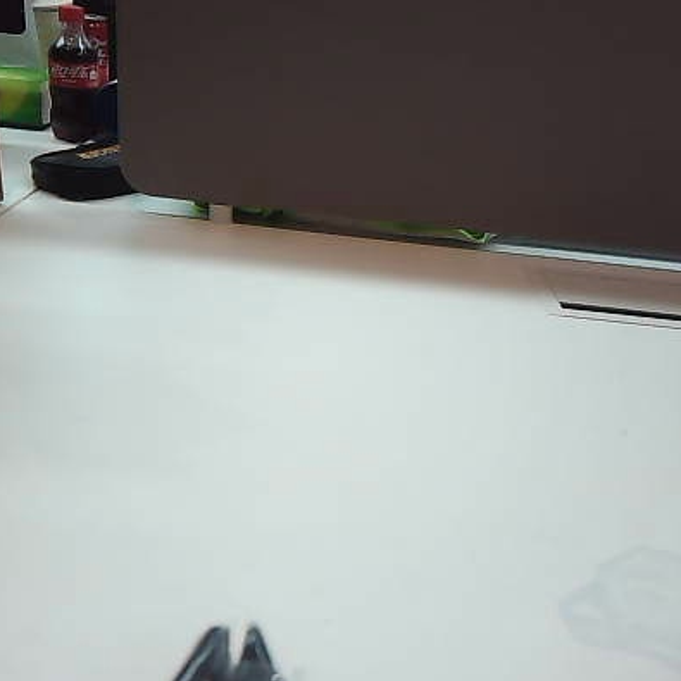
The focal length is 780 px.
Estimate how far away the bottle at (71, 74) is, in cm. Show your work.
Real size: about 6.3 cm
Edge pixels: (50, 74), (99, 74)
Size in pixels = 99 - 50 = 49 px
Depth = focal length * real size / size in pixels = 780 * 6.3 / 49 = 100.3 cm
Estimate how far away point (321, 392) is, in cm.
52.3
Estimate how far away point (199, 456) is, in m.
0.443
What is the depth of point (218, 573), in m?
0.360
